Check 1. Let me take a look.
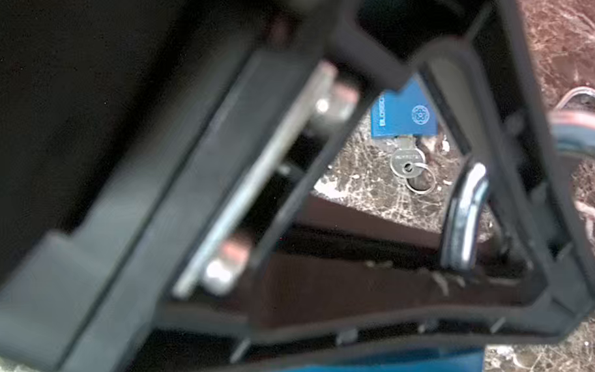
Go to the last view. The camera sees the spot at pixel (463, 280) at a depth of 72 millimetres.
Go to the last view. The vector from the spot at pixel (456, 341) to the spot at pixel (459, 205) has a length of 21 millimetres.
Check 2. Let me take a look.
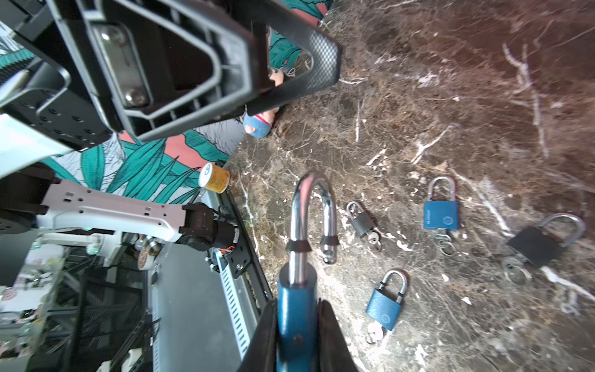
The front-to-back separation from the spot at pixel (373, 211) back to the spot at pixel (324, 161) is 95 millimetres.
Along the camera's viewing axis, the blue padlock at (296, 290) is 73 millimetres out.
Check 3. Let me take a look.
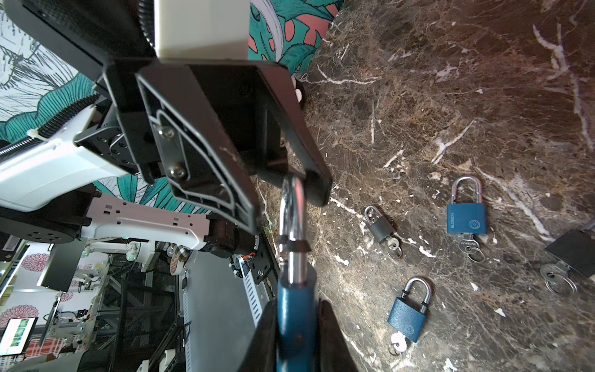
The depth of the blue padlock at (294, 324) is 71 millimetres.
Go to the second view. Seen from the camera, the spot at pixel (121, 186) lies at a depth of 656 millimetres.
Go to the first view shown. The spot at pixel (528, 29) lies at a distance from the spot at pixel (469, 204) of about 216 millimetres.
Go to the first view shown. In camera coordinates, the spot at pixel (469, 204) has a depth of 73 millimetres.
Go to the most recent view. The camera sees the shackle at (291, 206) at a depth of 75 millimetres.
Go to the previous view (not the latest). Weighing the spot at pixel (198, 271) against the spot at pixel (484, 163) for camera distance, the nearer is the spot at pixel (484, 163).
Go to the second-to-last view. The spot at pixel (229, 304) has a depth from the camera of 495 millimetres.
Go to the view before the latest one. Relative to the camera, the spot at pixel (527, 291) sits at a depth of 216 millimetres.
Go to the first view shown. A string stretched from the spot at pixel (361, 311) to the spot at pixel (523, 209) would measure 27 millimetres.
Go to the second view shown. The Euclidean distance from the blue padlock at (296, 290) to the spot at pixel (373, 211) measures 299 millimetres.
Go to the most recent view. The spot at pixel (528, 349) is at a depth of 202 millimetres.
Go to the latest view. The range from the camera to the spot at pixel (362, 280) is 335 millimetres.
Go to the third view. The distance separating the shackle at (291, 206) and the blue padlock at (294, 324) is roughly 38 millimetres.
